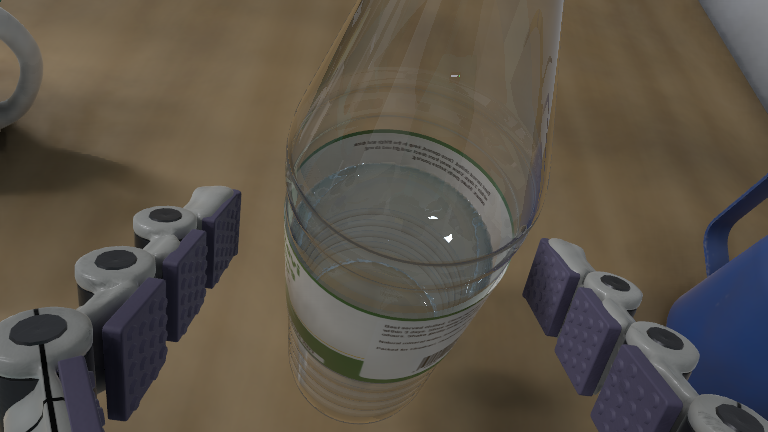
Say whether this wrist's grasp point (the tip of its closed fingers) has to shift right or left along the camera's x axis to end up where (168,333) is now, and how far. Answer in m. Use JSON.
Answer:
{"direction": "left", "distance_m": 0.052}

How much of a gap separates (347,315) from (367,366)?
0.030m

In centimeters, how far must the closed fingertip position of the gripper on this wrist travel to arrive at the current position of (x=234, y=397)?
10.7

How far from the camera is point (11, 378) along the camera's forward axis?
0.243 feet

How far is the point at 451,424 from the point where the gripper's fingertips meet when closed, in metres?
0.105

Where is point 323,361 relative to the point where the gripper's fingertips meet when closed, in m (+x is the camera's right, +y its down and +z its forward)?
(-0.021, 0.033, 0.004)

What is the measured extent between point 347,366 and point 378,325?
0.113ft

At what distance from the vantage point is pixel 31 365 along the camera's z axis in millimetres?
73

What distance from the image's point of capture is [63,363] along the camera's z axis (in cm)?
7.5

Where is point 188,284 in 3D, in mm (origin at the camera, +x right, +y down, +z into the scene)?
(-46, 16, 114)

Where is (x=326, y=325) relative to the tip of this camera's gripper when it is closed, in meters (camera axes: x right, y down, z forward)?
(-0.017, 0.017, -0.017)

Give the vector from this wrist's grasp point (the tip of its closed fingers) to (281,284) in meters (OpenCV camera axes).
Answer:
(-0.053, 0.021, 0.090)

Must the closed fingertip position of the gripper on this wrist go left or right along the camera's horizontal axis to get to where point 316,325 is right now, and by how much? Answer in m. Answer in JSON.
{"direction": "left", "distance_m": 0.021}

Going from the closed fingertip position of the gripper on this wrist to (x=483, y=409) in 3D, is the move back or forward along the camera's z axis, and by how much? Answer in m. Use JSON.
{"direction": "forward", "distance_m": 0.069}

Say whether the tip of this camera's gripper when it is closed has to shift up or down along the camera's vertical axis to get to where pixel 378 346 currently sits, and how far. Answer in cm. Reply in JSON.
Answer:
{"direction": "down", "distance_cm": 2.2}

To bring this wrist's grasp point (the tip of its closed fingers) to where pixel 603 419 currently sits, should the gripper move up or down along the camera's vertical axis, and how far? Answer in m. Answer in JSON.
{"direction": "down", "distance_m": 0.034}

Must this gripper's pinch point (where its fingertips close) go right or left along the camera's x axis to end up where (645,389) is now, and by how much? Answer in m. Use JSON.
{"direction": "right", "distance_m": 0.052}

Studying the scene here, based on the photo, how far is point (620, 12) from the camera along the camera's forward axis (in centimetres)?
46.5

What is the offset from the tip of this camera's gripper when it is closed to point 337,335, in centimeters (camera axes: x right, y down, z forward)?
(-1.5, 2.0, -1.6)

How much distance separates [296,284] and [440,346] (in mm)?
45
